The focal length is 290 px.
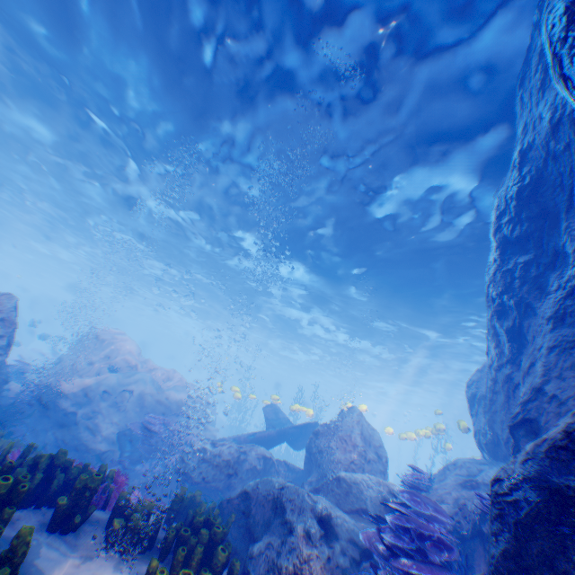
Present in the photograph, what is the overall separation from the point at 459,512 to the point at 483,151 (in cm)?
952

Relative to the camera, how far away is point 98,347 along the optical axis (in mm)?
18359

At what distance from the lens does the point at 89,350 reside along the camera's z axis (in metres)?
18.1

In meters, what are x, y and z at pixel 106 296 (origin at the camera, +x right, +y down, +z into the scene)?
(-33.00, 1.72, 52.41)

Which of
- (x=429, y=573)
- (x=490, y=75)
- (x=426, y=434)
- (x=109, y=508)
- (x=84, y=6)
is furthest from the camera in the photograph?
(x=426, y=434)

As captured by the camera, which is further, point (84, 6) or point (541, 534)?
point (84, 6)

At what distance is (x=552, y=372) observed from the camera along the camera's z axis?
5.20 m

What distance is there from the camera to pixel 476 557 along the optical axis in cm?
537

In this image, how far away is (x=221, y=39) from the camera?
8.21 m

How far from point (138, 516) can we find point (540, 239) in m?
9.20

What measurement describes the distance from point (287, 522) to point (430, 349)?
2261cm

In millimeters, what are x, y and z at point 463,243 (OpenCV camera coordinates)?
(7508, -1863, 12289)

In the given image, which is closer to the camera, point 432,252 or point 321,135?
point 321,135

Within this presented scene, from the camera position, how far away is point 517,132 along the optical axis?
692 cm

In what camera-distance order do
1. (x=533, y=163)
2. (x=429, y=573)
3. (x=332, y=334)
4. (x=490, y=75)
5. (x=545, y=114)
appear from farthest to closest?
(x=332, y=334) → (x=490, y=75) → (x=533, y=163) → (x=545, y=114) → (x=429, y=573)

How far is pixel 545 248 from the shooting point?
6.36m

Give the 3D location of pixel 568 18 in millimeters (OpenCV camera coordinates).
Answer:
(3107, -2978, 3182)

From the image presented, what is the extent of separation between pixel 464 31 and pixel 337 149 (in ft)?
14.4

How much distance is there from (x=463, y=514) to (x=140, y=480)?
10303 millimetres

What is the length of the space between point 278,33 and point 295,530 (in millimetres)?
11218

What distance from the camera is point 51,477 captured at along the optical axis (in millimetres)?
4566

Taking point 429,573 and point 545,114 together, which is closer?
point 429,573

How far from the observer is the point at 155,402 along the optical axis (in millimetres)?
14445
